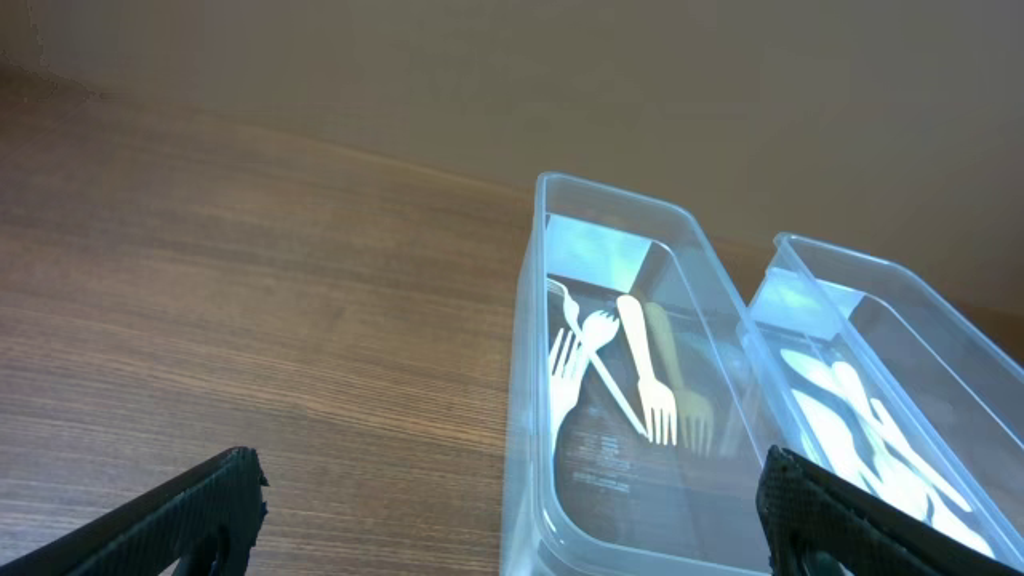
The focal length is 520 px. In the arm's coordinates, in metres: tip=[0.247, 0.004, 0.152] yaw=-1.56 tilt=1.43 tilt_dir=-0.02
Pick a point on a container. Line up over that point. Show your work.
Container: pixel (628, 504)
Spot straight below the gripper: below the image
Offset right in the image ≈ 0.111 m
Offset up in the image ≈ 0.118 m
Image right, in the arm's axes = (cos(yaw), sin(yaw)) = (cos(-1.56), sin(-1.56)) = (0.011, -1.000)
Image up, in the arm's axes = (-sin(yaw), cos(yaw)) = (1.000, 0.011)
Move = offset right · image right + offset up · image up = 0.111 · (0.011, -1.000) + 0.118 · (1.000, 0.011) = (0.119, -0.110) m
New position = tip + move = (0.247, 0.004) + (0.119, -0.110) = (0.366, -0.106) m
Length of the move = √(0.119² + (-0.110)²) = 0.162 m
Lined up already (within 0.02 m)? 0.162 ≥ 0.02, so no
